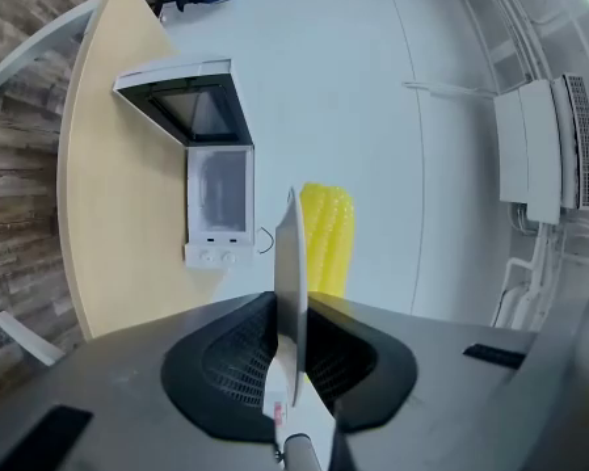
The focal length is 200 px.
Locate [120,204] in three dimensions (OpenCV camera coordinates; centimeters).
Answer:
(-33.7, -4.7, 30.0)

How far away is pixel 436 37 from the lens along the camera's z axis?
3.204 ft

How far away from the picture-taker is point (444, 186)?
1270 mm

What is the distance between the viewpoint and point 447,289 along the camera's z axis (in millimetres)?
1484

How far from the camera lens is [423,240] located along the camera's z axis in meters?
1.339

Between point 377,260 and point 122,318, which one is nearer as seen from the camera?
point 122,318

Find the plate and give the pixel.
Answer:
(289,255)

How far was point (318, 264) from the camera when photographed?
128 millimetres

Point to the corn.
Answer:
(324, 240)

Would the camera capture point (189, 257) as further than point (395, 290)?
No

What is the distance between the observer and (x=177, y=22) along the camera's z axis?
756 mm

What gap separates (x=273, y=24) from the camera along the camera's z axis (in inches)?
33.85

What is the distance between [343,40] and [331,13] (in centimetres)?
26.2

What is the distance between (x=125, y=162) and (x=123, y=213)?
0.104 metres

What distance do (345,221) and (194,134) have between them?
0.545 m

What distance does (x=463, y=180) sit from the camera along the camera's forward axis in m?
1.283

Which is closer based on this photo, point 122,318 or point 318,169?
point 122,318

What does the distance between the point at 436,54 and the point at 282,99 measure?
55.71 inches

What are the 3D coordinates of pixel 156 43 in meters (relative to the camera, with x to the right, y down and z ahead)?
(-0.328, -0.442, 0.266)
